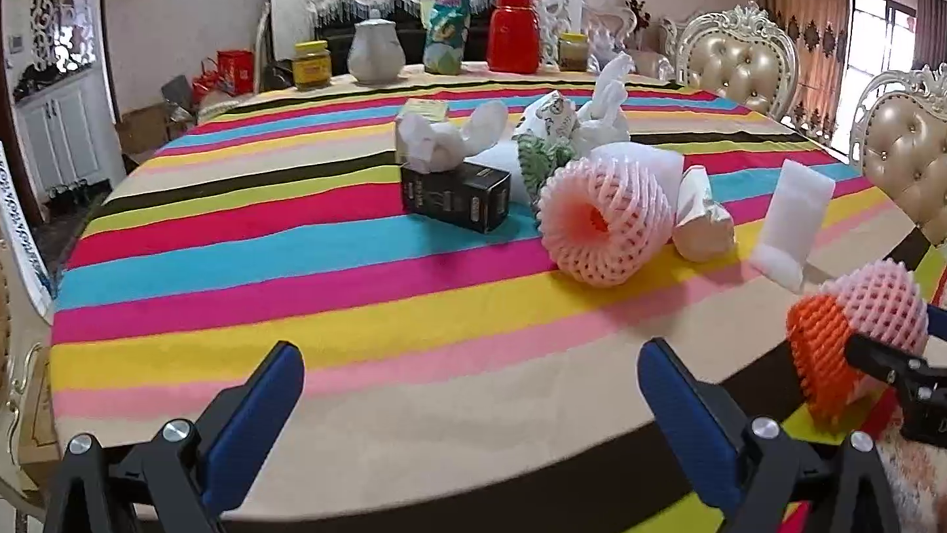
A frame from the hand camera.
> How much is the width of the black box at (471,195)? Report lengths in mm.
45 mm
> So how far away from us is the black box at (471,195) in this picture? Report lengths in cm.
30.0 cm
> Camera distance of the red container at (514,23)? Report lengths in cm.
90.9 cm
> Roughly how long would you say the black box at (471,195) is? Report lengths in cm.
9.0 cm
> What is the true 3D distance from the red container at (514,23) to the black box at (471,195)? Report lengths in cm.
79.0 cm
